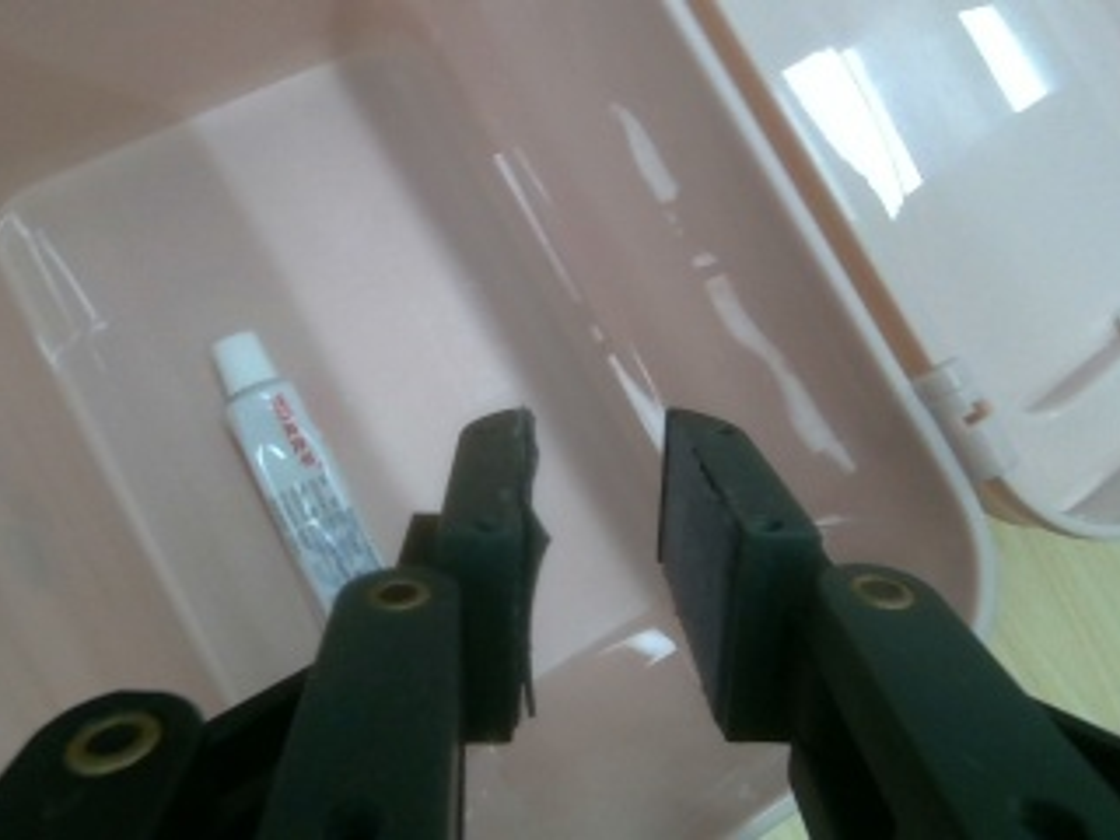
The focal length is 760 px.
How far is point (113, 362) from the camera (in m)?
0.228
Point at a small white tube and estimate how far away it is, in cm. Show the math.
Pixel: (295, 488)
Edge pixels: (256, 486), (328, 450)
Apparent size = √((328 − 256)² + (486 − 450)²) = 80 px
Real size ≈ 2.3 cm
Depth = focal length × real size / apparent size = 760 × 2.3 / 80 = 21.8 cm
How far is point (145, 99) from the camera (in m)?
0.221
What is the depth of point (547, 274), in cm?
24.8
